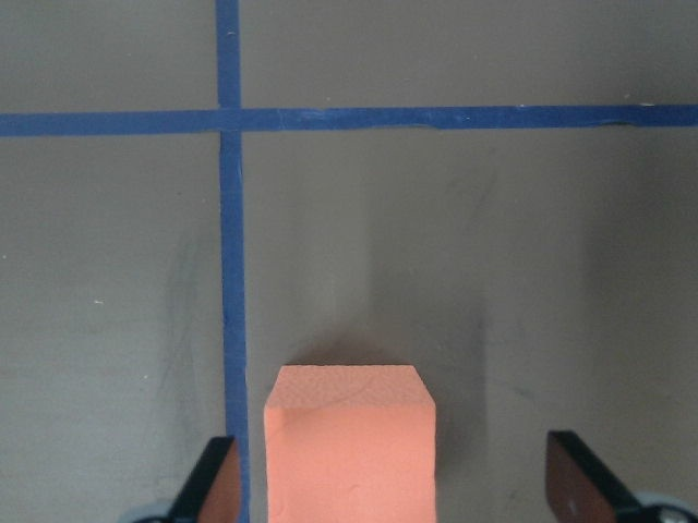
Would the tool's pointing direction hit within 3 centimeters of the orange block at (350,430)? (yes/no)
Yes.
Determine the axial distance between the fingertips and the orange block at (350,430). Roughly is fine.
0.01 meters.
